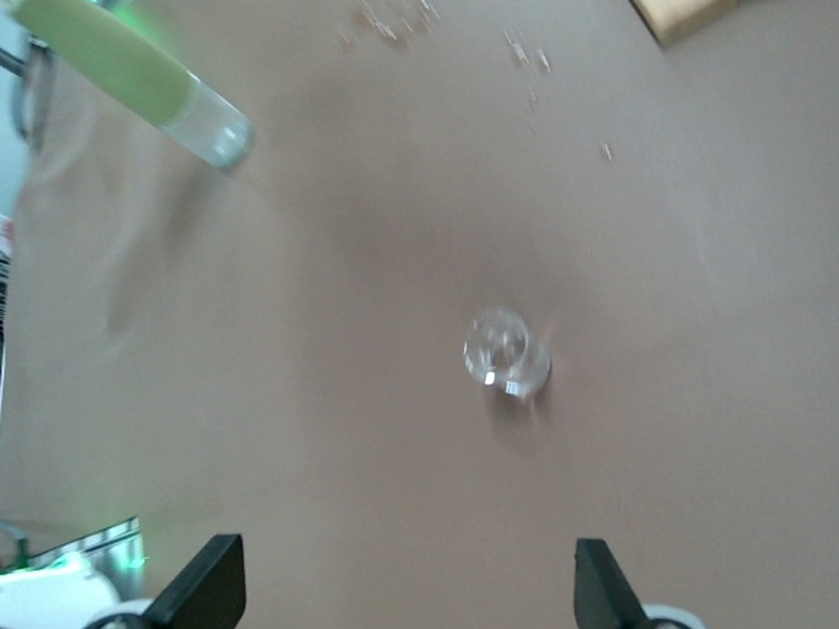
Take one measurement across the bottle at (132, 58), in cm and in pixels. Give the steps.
True size ≈ 7.2 cm
Edge pixels: (106, 94), (149, 36)
Size in the image = sqrt((149 - 106)^2 + (94 - 36)^2) = 72 px
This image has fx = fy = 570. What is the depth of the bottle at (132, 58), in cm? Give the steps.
Distance = focal length * true size / size in the image = 570 * 7.2 / 72 = 57.0 cm
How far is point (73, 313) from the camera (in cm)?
73.4
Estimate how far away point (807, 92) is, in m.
0.396
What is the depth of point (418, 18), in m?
0.596
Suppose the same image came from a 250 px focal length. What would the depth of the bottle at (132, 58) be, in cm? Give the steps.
Distance = focal length * true size / size in the image = 250 * 7.2 / 72 = 25.0 cm
